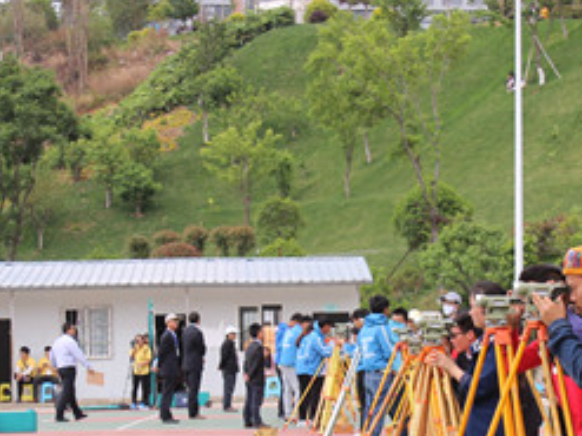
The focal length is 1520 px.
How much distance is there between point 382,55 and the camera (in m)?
58.1

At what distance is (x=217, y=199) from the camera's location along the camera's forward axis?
6802 cm

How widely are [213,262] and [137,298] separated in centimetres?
238

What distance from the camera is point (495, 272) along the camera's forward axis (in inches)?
1793

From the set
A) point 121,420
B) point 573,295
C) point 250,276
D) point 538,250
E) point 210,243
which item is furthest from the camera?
point 210,243

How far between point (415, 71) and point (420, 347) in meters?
47.2

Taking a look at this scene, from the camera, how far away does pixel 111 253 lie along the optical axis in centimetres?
6285

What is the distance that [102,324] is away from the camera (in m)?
41.5

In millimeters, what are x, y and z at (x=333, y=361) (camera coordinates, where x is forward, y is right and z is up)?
(25036, 694, -2368)

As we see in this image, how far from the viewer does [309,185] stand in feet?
229

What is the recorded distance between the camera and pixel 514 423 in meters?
7.45

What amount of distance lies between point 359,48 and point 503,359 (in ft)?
168

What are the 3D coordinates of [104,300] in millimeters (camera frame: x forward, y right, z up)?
(41236, -4954, -2217)

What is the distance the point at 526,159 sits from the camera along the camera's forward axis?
64.8 meters

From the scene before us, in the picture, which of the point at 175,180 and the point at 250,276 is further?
the point at 175,180

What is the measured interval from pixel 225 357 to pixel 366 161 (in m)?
39.8

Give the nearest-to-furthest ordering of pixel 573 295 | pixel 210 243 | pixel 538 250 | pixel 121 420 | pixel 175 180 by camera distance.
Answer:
pixel 573 295, pixel 121 420, pixel 538 250, pixel 210 243, pixel 175 180

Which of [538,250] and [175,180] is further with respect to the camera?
[175,180]

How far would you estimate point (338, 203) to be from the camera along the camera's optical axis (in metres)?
65.6

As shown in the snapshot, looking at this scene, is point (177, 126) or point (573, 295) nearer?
point (573, 295)

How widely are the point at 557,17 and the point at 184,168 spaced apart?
20.4 m

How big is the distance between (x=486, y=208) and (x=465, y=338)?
4752 cm

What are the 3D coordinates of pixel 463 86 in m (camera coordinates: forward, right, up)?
(76.19, 8.61, 6.63)
